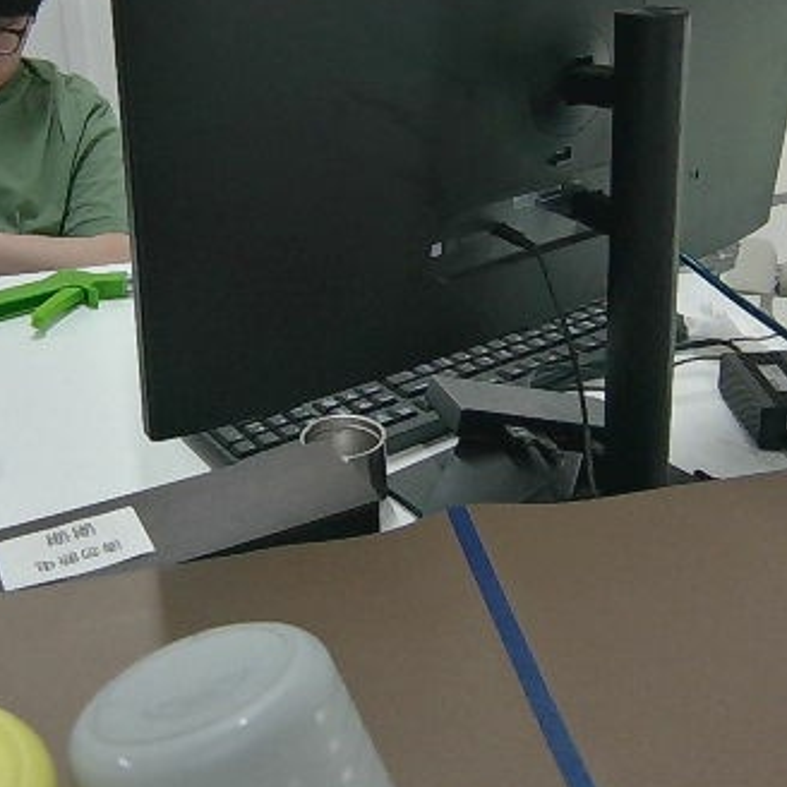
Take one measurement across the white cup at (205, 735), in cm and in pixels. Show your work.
Actual size ≈ 6.0 cm
Edge pixels: (73, 735), (368, 735)
Size in the image = 368 − 73 = 295 px
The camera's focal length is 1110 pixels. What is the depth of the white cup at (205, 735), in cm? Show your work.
Depth = focal length × actual size ÷ size in the image = 1110 × 6.0 ÷ 295 = 22.6 cm
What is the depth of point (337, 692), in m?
0.234
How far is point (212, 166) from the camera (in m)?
0.535
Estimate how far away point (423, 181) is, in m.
0.609
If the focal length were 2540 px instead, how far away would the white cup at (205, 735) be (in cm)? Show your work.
Depth = focal length × actual size ÷ size in the image = 2540 × 6.0 ÷ 295 = 51.7 cm
